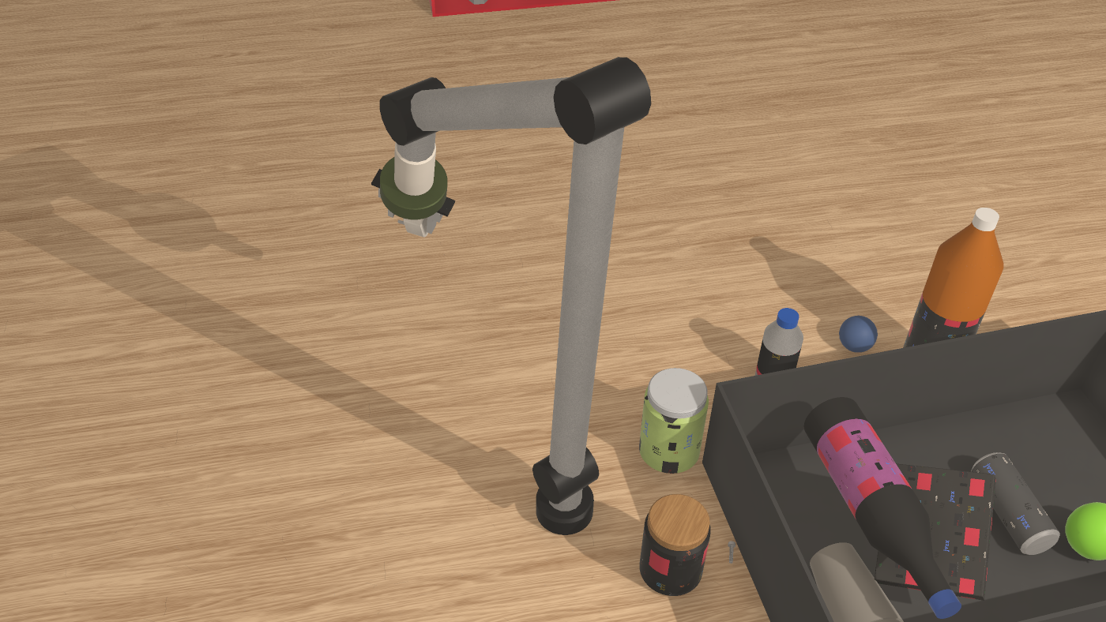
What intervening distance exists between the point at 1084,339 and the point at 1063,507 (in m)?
0.240

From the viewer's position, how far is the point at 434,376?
1609mm

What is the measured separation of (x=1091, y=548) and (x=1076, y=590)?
5.7 centimetres

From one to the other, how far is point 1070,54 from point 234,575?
6.426ft

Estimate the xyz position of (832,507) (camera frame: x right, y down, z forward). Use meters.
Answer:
(0.377, 0.265, 1.447)

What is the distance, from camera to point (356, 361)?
5.347 feet

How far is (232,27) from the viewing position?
7.573ft

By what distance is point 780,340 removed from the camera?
1.527 meters

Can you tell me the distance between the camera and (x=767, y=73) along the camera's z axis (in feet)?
7.227

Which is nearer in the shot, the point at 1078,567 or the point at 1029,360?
the point at 1078,567

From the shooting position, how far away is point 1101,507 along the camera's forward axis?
1.364m

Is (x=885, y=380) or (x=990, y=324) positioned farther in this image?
(x=990, y=324)

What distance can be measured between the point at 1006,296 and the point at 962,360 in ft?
1.098

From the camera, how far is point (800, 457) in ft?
4.941

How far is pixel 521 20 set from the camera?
233.9 cm

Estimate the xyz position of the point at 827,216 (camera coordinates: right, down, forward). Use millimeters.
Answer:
(482, -166, 1881)

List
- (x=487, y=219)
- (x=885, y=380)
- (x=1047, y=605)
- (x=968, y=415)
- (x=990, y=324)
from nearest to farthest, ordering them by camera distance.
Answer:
1. (x=1047, y=605)
2. (x=885, y=380)
3. (x=968, y=415)
4. (x=990, y=324)
5. (x=487, y=219)
